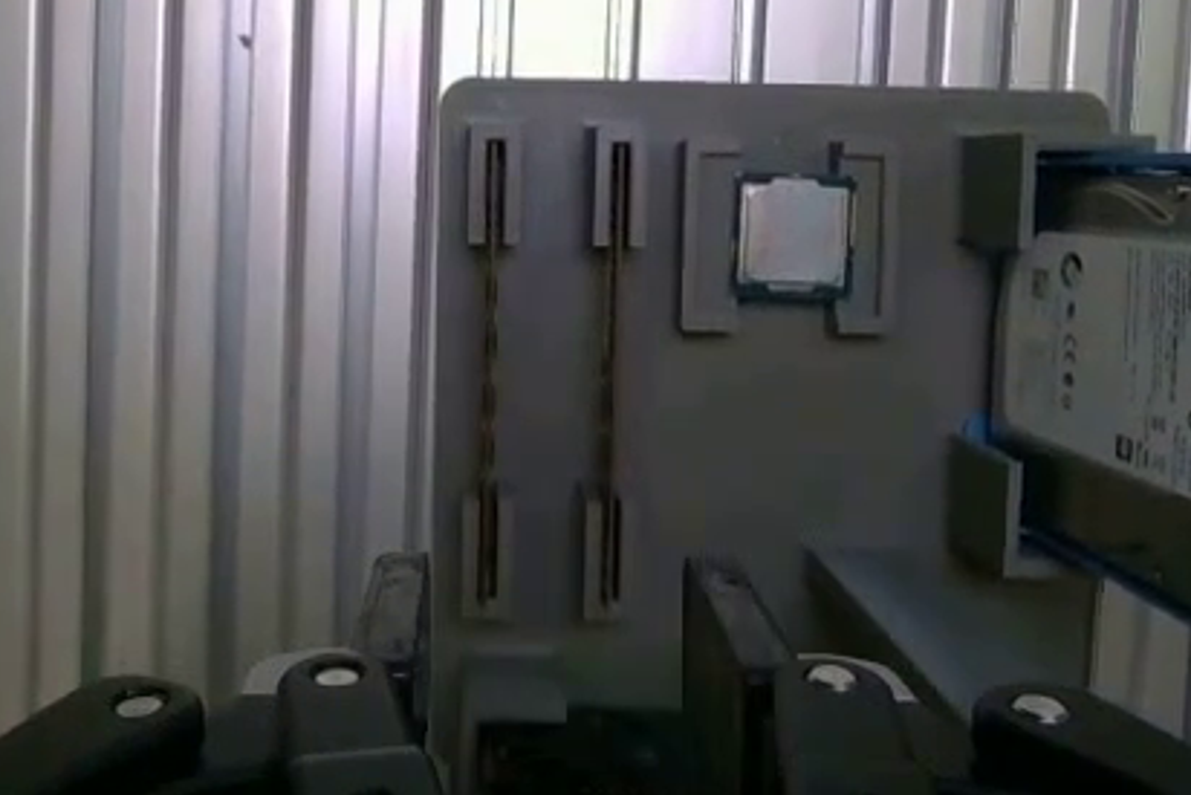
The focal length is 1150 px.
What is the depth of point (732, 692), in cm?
12.0
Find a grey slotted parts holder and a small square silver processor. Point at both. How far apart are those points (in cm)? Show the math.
Grey slotted parts holder: at (706, 455), depth ≈ 35.2 cm
Small square silver processor: at (796, 229), depth ≈ 33.7 cm
Difference in the image plane ≈ 7.3 cm
Depth difference = 35.2 − 33.7 = 1.5 cm
Straight-line distance = √(difference in the image plane² + depth difference²) = √(7.3² + 1.5²) = 7.5 cm
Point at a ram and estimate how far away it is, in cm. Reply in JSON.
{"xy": [487, 368], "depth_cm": 34.7}
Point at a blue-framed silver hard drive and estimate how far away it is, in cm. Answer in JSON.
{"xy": [1180, 368], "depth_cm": 26.3}
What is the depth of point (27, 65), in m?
0.35
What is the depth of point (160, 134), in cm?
35.2
